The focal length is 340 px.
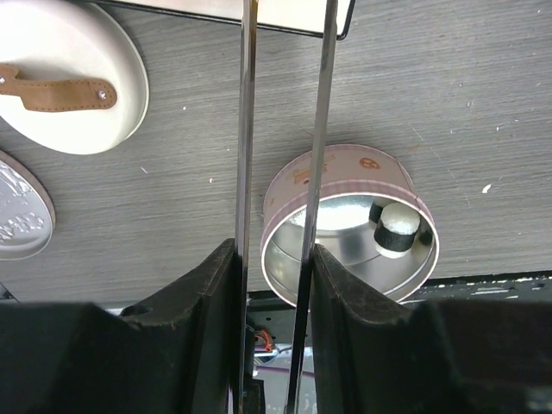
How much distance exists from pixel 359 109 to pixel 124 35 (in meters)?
0.17

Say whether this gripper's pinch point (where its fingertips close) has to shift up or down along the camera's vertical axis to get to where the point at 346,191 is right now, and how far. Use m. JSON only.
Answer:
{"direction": "up", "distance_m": 0.028}

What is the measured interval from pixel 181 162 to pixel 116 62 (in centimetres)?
9.0

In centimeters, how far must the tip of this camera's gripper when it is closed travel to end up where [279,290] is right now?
13.6

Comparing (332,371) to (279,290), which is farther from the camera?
(279,290)

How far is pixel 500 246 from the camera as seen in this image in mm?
333

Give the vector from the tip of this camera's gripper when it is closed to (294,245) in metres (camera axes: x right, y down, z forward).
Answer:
(0.020, 0.018, 0.177)

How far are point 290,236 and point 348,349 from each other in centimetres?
25.3

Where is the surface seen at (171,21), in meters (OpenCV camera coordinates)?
(-0.068, -0.120, 0.215)

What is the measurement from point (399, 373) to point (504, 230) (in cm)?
33.5

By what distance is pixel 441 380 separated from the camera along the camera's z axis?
0.04m

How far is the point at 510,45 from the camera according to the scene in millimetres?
221

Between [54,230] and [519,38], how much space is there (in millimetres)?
415

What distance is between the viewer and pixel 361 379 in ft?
0.21

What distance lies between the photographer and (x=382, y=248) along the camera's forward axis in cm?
28.6

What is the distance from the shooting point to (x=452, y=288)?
37.1 centimetres

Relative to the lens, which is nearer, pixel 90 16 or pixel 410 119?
pixel 90 16

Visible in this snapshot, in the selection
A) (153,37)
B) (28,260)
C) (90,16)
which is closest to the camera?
(90,16)

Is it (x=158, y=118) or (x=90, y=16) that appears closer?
(x=90, y=16)

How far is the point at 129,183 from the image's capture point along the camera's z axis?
29.4 centimetres

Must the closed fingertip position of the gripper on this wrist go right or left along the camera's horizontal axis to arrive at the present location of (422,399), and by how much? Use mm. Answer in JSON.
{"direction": "right", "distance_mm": 21}

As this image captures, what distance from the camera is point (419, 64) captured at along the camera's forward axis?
22.9 centimetres

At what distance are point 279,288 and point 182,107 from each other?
0.16m

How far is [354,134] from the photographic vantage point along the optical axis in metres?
0.26

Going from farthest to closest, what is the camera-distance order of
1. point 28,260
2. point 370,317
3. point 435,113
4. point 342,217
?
point 28,260 > point 342,217 > point 435,113 > point 370,317

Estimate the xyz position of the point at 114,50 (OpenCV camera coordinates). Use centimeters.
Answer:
(-10.2, -9.9, 21.0)

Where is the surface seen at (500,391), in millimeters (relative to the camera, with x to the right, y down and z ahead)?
(21, 17, 31)
